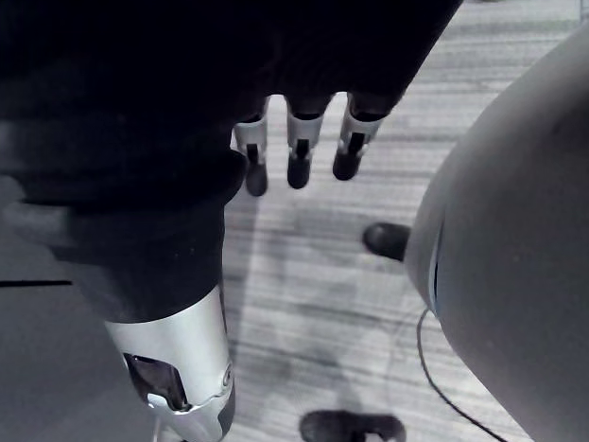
**Question:** How far back from the lens is the spot at column 248, row 146? Use millimetres.
**Answer:** 170

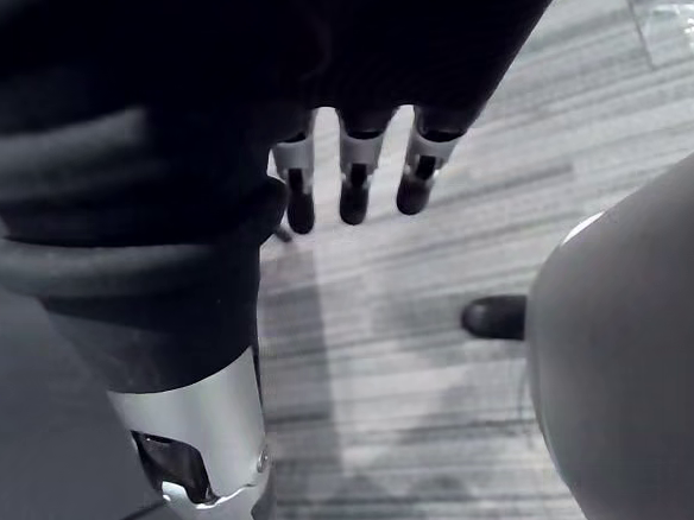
**Question:** How far back from the lens is the spot at column 658, row 56? Use millimetres.
**Answer:** 531

